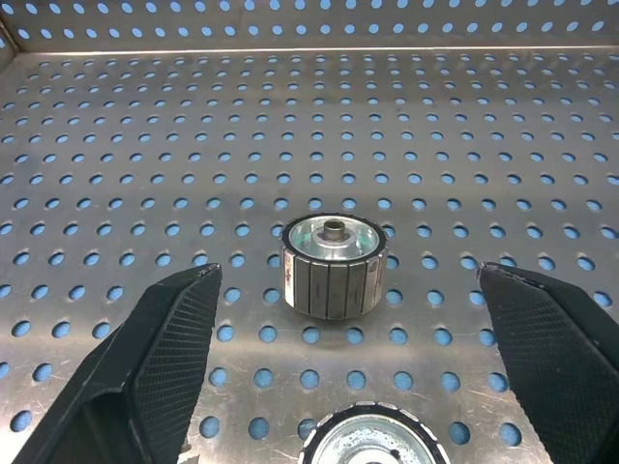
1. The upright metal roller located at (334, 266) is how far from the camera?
128 mm
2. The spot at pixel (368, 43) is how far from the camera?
268 mm
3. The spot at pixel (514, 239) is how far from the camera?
178 mm
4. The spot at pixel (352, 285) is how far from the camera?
133 mm
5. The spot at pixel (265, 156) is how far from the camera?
215 mm
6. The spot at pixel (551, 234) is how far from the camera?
179 mm
